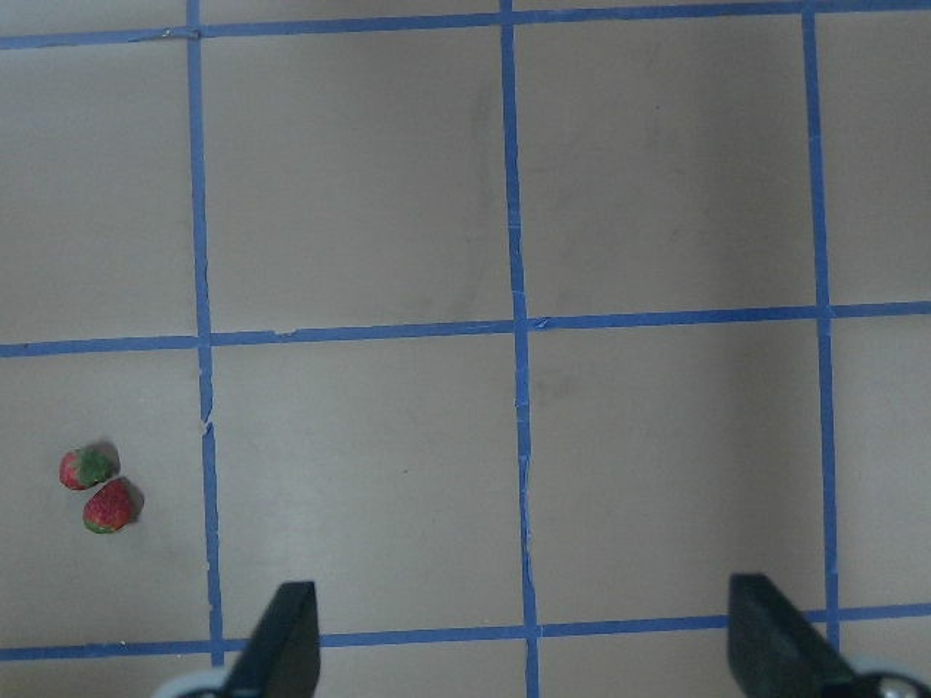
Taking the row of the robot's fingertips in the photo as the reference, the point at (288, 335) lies above it.
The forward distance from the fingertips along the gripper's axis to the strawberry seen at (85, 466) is 13 in.
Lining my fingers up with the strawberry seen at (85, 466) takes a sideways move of 12 in left.
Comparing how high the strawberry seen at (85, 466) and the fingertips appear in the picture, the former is higher.
